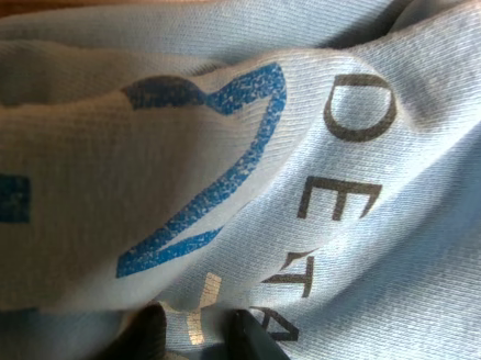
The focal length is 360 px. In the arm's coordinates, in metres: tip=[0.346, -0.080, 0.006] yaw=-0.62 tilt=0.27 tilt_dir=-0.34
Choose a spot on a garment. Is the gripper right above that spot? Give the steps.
Garment: at (271, 157)
Going straight down, the gripper lands at: (194, 324)
Offset right in the image ≈ 0.017 m
Offset up in the image ≈ 0.044 m
Image right, in the arm's axes = (cos(yaw), sin(yaw)) = (cos(-0.62), sin(-0.62)) = (0.814, -0.581)
Image up, in the arm's axes = (-sin(yaw), cos(yaw)) = (0.581, 0.814)
Move = offset right × image right + offset up × image up = 0.017 × (0.814, -0.581) + 0.044 × (0.581, 0.814) = (0.039, 0.026) m
Goal = tip + move = (0.346, -0.080) + (0.039, 0.026) = (0.385, -0.054) m
Length of the move = √(0.039² + 0.026²) = 0.047 m
Lined up (within 0.02 m)? 0.047 ≥ 0.02, so no
